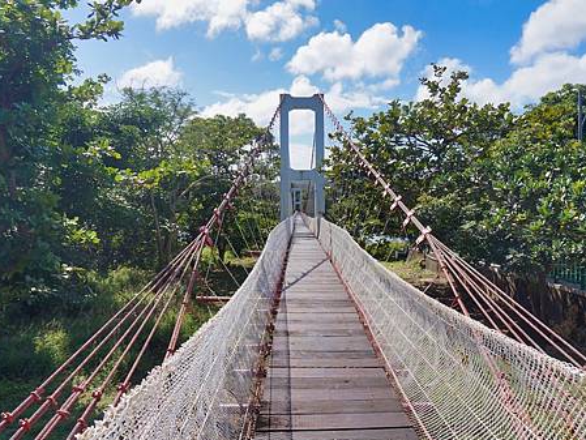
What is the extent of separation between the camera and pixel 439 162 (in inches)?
235

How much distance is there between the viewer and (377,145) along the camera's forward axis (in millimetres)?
6235

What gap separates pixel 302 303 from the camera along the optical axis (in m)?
3.83

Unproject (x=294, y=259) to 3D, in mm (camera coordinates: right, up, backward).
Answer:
(22, -513, -6433)

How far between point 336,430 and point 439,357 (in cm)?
48

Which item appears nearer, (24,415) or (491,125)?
(24,415)

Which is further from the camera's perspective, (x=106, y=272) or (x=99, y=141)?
(x=106, y=272)

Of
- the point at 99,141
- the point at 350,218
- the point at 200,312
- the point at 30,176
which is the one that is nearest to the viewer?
the point at 30,176

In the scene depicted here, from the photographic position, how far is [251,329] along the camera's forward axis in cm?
246

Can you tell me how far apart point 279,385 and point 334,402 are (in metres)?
0.30

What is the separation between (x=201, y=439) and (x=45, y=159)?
3.92 meters

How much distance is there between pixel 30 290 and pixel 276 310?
2488mm

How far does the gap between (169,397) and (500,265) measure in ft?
14.8

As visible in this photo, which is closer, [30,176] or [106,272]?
[30,176]

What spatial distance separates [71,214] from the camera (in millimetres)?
5575

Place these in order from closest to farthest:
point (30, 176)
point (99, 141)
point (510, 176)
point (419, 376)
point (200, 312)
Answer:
point (419, 376), point (510, 176), point (30, 176), point (99, 141), point (200, 312)

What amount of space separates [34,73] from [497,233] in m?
4.50

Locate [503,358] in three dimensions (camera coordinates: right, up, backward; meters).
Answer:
(0.60, -0.40, -1.37)

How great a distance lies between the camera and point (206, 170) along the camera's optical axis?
30.3 ft

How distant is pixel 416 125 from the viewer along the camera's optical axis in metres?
6.00

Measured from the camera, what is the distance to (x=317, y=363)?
2.55 meters

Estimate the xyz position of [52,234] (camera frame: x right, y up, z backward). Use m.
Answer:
(-2.03, -0.12, -4.26)

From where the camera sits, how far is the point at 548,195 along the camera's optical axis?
297 centimetres
